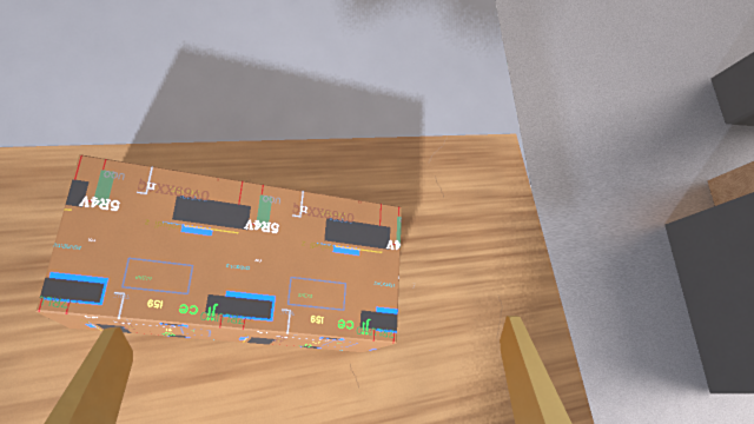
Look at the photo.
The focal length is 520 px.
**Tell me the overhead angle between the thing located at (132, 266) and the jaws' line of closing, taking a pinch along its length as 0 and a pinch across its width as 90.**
5°.

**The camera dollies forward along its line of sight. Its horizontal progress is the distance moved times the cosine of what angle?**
64°.

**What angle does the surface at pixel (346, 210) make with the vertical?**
90°.

